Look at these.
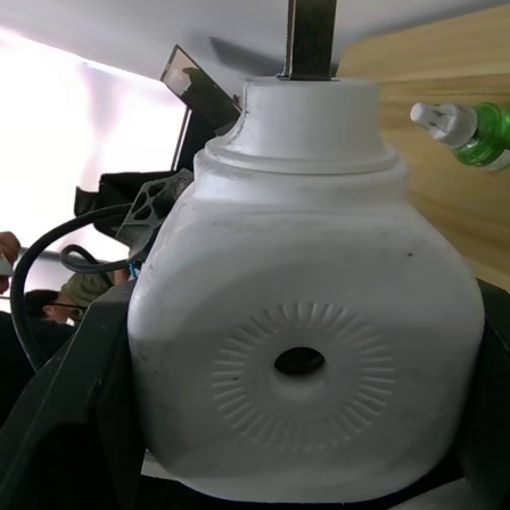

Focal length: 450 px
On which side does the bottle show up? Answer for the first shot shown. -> right
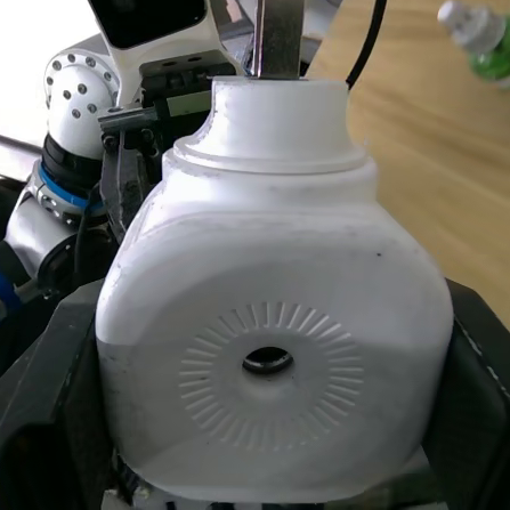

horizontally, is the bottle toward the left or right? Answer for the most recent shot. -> right
